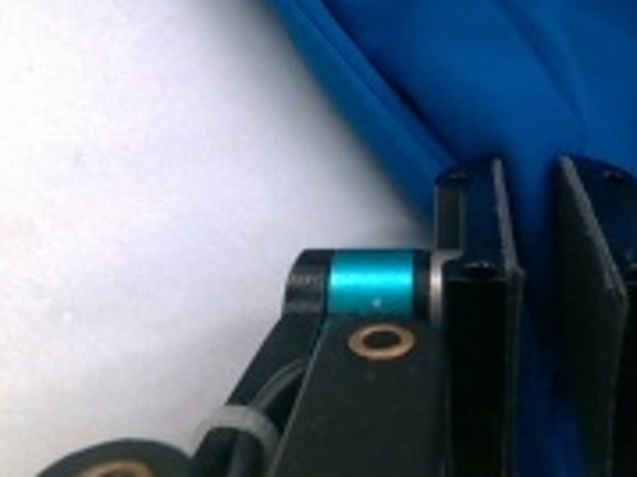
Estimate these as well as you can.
* **measured depth of the point at <460, 243>:** 0.08 metres
* **the point at <222, 151> z-depth:** 0.13 metres
* **the point at <304, 33> camera range:** 0.12 metres
* **the point at <357, 151> depth estimate:** 0.12 metres
* **the point at <443, 119> compared to the point at <265, 55>, nearer:** the point at <443, 119>
* **the point at <140, 222> distance from the point at <357, 151>:** 0.03 metres
